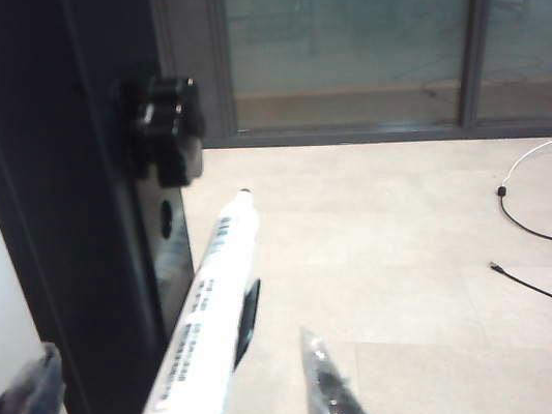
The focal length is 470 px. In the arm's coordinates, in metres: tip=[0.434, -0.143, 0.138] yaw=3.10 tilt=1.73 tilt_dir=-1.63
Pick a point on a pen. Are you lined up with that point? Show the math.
Pen: pixel (211, 323)
Where the gripper would land if it went straight down: (182, 360)
Gap right in the picture ≈ 0.006 m
Gap up in the picture ≈ 0.011 m
Picture right, in the arm's axes = (cos(yaw), sin(yaw)) = (cos(3.10), sin(3.10)) = (-0.999, 0.042)
Picture up, in the arm's axes = (-sin(yaw), cos(yaw)) = (-0.042, -0.999)
Move = gap right × picture right + gap up × picture up = 0.006 × (-0.999, 0.042) + 0.011 × (-0.042, -0.999) = (-0.006, -0.011) m
Goal = tip + move = (0.434, -0.143) + (-0.006, -0.011) = (0.428, -0.154) m
Distance to move = √((-0.006)² + (-0.011)²) = 0.013 m
Lined up (within 0.02 m)? 0.013 < 0.02, so yes
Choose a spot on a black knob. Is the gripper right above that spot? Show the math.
Black knob: pixel (164, 127)
Where the gripper would land if it went straight down: (182, 360)
Gap right in the picture ≈ 0.002 m
Gap up in the picture ≈ 0.009 m
Picture right, in the arm's axes = (cos(yaw), sin(yaw)) = (cos(3.10), sin(3.10)) = (-0.999, 0.042)
Picture up, in the arm's axes = (-sin(yaw), cos(yaw)) = (-0.042, -0.999)
Move = gap right × picture right + gap up × picture up = 0.002 × (-0.999, 0.042) + 0.009 × (-0.042, -0.999) = (-0.002, -0.009) m
Goal = tip + move = (0.434, -0.143) + (-0.002, -0.009) = (0.432, -0.152) m
Distance to move = √((-0.002)² + (-0.009)²) = 0.009 m
Lined up (within 0.02 m)? 0.009 < 0.02, so yes
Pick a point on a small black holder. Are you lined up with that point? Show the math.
Small black holder: pixel (249, 323)
Where the gripper would land if it went straight down: (182, 360)
Gap right in the picture ≈ 0.013 m
Gap up in the picture ≈ 0.016 m
Picture right, in the arm's axes = (cos(yaw), sin(yaw)) = (cos(3.10), sin(3.10)) = (-0.999, 0.042)
Picture up, in the arm's axes = (-sin(yaw), cos(yaw)) = (-0.042, -0.999)
Move = gap right × picture right + gap up × picture up = 0.013 × (-0.999, 0.042) + 0.016 × (-0.042, -0.999) = (-0.014, -0.015) m
Goal = tip + move = (0.434, -0.143) + (-0.014, -0.015) = (0.420, -0.158) m
Distance to move = √((-0.014)² + (-0.015)²) = 0.021 m
Lined up (within 0.02 m)? 0.021 ≥ 0.02, so no
